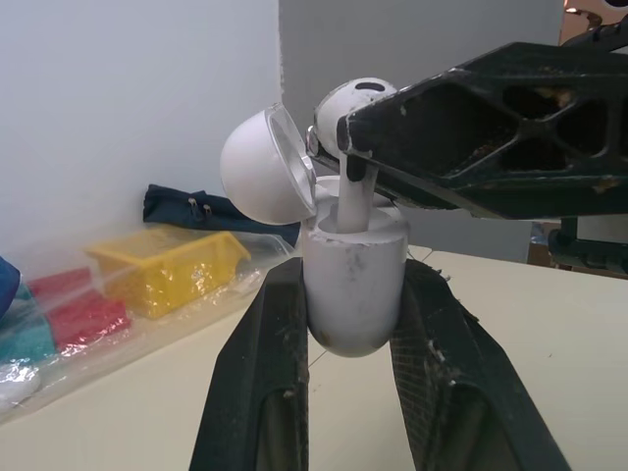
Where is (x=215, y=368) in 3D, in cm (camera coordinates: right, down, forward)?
(-1.7, 2.2, 6.4)

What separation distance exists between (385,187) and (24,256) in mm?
552

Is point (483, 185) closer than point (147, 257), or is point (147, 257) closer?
point (483, 185)

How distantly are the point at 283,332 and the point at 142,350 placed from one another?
376mm

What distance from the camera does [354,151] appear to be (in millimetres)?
65

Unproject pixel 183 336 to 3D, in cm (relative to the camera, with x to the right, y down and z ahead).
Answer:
(-14.4, 10.9, 41.9)

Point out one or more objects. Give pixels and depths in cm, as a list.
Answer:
- white earbud case (353, 285): 7.1 cm

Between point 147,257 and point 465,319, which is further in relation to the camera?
point 147,257

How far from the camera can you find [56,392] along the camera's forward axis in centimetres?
32.3

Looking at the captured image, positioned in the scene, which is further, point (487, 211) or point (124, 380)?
point (124, 380)

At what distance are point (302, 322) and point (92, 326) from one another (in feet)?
1.277

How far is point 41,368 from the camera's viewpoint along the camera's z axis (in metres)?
0.330

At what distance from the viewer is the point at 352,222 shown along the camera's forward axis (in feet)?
0.236

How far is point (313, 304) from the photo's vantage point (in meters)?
0.077

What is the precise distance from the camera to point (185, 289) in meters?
0.452

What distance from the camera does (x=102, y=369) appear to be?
0.356m

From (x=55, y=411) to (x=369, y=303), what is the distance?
339mm

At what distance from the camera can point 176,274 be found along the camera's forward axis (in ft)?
1.480
